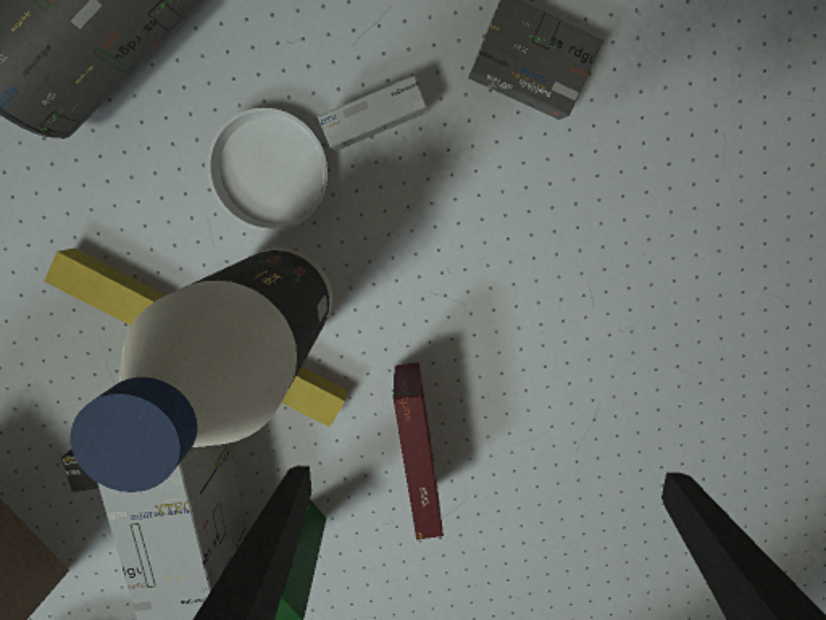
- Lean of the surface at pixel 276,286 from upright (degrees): 0
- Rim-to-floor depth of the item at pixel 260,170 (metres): 0.010
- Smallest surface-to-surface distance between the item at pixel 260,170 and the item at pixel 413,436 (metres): 0.110
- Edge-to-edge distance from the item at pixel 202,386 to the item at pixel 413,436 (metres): 0.054
